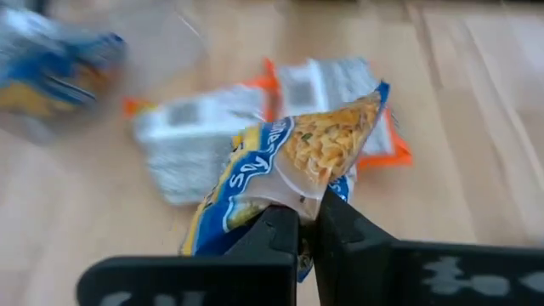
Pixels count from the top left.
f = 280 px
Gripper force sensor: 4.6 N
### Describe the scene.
A black gripper holds a blue and yellow packet with a picture of food on it, above a light wooden surface. Behind it lie silvery packets with orange edges, and another blue and yellow packet is blurry at the upper left.

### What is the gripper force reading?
4.6 N

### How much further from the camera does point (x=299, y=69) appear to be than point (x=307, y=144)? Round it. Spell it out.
Eighteen centimetres.

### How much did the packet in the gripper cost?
The photo doesn't show its price, so I can't tell.

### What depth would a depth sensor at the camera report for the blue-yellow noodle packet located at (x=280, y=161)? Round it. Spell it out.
Ten centimetres.

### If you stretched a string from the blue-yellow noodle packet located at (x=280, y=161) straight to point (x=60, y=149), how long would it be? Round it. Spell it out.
Twenty-seven centimetres.

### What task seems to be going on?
Picking up or moving food packets

